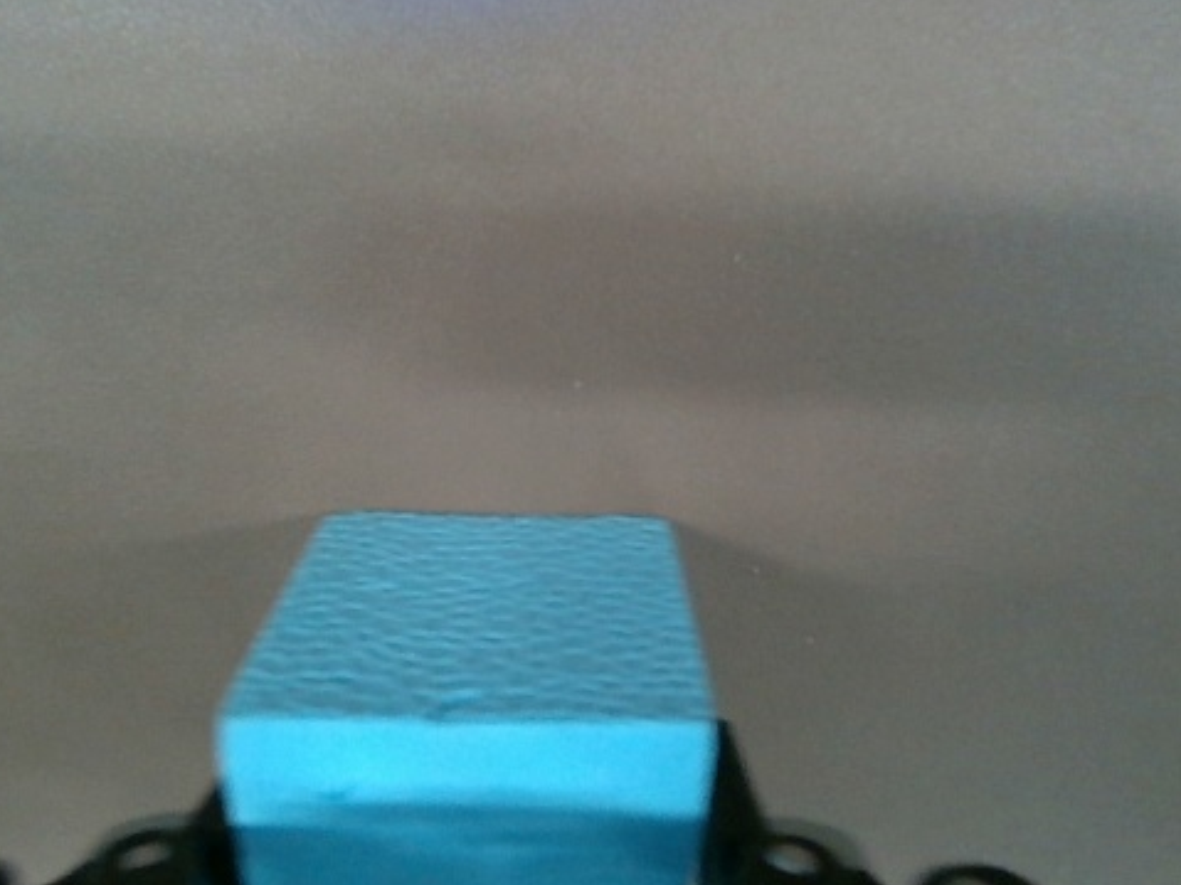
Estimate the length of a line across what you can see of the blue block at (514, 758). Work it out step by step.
Real span ≈ 5.8 cm
Edge pixels: (220, 758), (713, 758)
Apparent span = 713 - 220 = 493 px
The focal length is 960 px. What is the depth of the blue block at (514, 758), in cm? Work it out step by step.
Distance = focal length × real span / apparent span = 960 × 5.8 / 493 = 11.3 cm
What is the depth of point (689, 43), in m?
0.139
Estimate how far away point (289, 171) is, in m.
0.144
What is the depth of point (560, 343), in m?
0.153
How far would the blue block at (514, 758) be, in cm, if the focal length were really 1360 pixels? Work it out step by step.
Distance = focal length × real span / apparent span = 1360 × 5.8 / 493 = 16.0 cm
